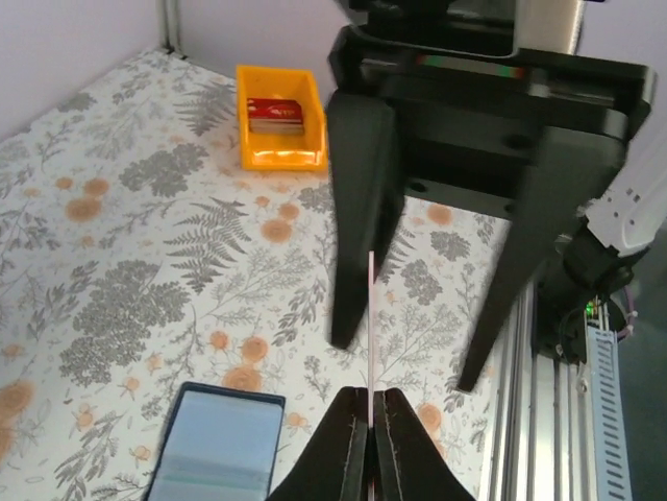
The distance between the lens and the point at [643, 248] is 18.9 inches.
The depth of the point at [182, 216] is 23.6 inches.
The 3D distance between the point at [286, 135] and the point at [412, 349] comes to 15.8 inches.
